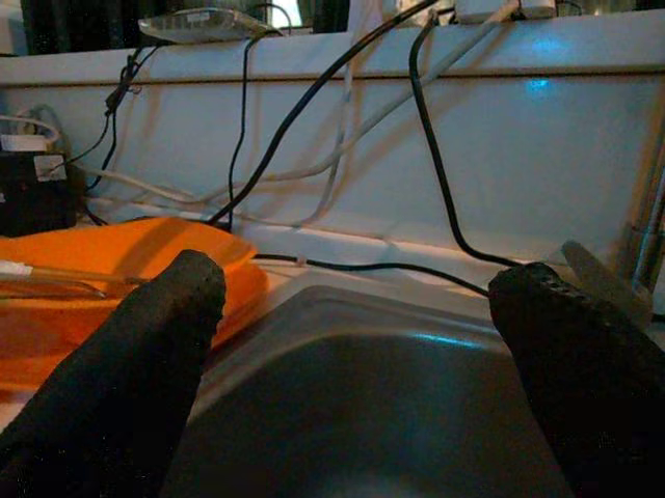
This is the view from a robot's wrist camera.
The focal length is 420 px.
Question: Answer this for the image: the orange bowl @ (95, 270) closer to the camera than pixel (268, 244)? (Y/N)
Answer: Y

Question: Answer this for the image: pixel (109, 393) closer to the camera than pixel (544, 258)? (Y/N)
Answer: Y

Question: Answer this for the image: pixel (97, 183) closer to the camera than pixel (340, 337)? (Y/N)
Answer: N

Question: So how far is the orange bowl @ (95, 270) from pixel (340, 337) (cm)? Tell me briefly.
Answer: Measured point to point, the orange bowl @ (95, 270) and pixel (340, 337) are 21.6 centimetres apart.

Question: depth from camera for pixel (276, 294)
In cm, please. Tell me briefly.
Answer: The z-distance from the camera to pixel (276, 294) is 38.6 centimetres.

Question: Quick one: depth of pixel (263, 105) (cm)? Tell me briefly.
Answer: Measured from the camera, pixel (263, 105) is 43.6 centimetres away.

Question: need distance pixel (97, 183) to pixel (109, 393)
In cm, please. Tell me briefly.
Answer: Going straight from pixel (97, 183) to pixel (109, 393) covers 61.3 centimetres.

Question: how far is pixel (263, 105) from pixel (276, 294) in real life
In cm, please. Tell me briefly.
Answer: The distance of pixel (276, 294) from pixel (263, 105) is about 20.0 centimetres.

